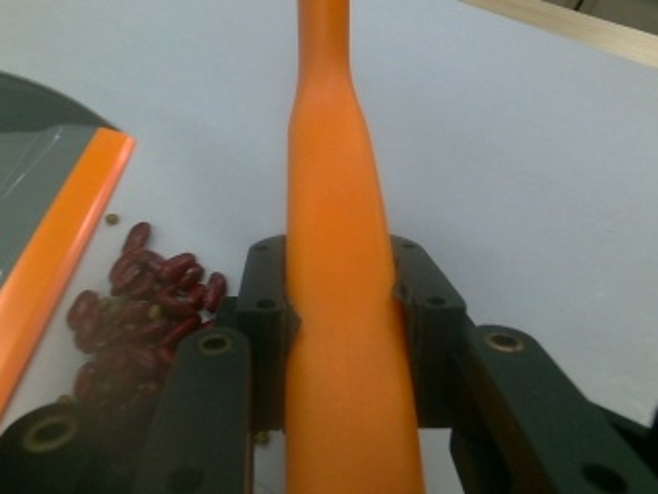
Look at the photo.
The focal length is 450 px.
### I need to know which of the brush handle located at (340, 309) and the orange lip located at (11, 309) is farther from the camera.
That's the orange lip.

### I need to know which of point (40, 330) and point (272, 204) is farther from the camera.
That's point (272, 204).

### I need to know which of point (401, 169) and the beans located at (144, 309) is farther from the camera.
That's point (401, 169).

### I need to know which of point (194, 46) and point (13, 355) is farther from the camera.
That's point (194, 46).

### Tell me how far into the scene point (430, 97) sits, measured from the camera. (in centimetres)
Point (430, 97) sits about 24.8 cm away.

